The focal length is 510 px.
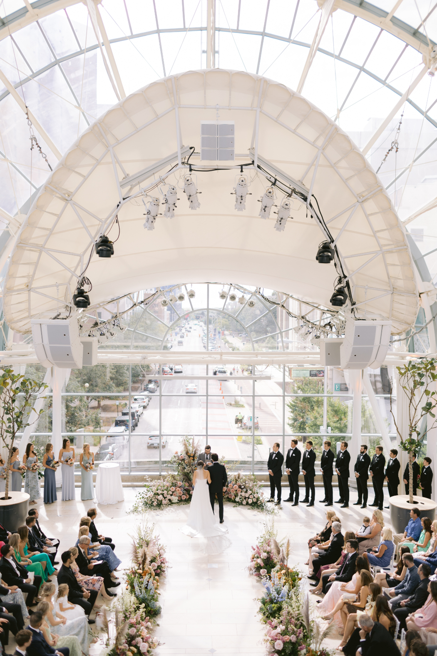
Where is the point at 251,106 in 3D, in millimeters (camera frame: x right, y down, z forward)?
(464, -3112, 7129)

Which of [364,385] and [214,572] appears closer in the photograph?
[214,572]

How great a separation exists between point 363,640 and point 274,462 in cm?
661

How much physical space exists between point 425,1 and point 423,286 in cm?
678

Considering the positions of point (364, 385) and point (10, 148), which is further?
point (364, 385)

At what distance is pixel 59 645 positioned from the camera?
19.4 feet

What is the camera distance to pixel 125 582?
850cm

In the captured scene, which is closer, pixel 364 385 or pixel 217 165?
pixel 217 165

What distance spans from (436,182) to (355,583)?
1000 centimetres

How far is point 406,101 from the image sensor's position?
11906 mm

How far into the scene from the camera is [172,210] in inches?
304

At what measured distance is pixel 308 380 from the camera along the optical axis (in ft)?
54.2

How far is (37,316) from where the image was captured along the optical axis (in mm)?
9688

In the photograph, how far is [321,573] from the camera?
8.25 meters

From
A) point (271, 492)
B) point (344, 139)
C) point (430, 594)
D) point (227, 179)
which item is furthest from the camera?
point (271, 492)

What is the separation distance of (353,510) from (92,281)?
8.23 m

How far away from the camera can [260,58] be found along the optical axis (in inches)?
478

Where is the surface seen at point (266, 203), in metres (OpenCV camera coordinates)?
(0.72, -1.89, 7.71)

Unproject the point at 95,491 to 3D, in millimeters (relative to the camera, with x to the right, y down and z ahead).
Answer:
(-3417, 4518, 14070)

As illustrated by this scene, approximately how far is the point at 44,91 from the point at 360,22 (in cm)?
729

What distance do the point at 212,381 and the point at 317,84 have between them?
29.8 ft

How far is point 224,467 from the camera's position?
11219 millimetres

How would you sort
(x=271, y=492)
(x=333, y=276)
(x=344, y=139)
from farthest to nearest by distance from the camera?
(x=271, y=492) → (x=333, y=276) → (x=344, y=139)
